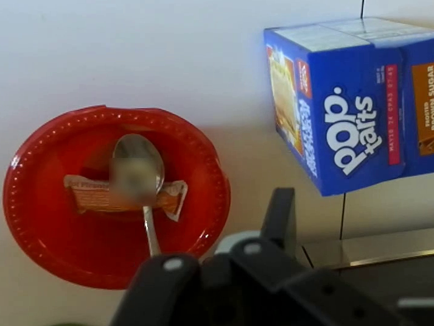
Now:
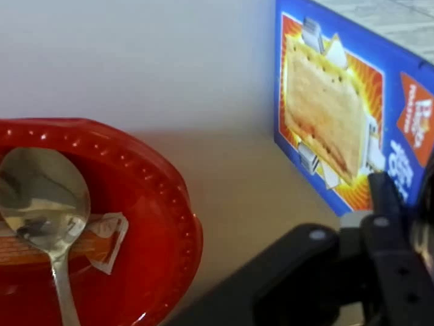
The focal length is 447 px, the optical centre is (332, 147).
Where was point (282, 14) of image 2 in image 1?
[266, 46]
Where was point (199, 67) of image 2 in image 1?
[225, 85]
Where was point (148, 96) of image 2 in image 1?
[196, 105]
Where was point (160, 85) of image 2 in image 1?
[202, 97]
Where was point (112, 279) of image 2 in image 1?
[179, 225]
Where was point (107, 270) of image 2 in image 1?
[175, 219]
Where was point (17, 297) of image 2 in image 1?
[124, 233]
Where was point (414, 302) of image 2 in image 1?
on the gripper
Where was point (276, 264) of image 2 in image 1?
on the gripper
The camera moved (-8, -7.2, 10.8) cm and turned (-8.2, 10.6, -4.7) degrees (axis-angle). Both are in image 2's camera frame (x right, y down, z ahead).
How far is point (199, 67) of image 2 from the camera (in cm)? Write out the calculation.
Same point in image 1: (225, 85)
Lens distortion: small
With the camera's turn undone = (225, 85) rotated by (8.2, -10.6, 4.7) degrees = (136, -2)
Disparity in y = -2 - 67 = -69 px
Pixels from centre = -2 - 147 = -149 px
Depth = (focal length * move down - pixels from centre * move ahead) / disparity = (447 * (-7.2) - (-149) * 10.8) / (-69) = (-3218.4 - (-1609.2)) / (-69) = -1609.2 / (-69) = 23.3 cm
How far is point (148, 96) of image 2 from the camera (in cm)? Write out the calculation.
Same point in image 1: (196, 105)
Lens distortion: small
With the camera's turn undone = (196, 105) rotated by (8.2, -10.6, 4.7) degrees = (101, 17)
Disparity in y = 17 - 96 = -79 px
Pixels from centre = 17 - 147 = -130 px
Depth = (focal length * move down - pixels from centre * move ahead) / disparity = (447 * (-7.2) - (-130) * 10.8) / (-79) = (-3218.4 - (-1404)) / (-79) = -1814.4 / (-79) = 23.0 cm
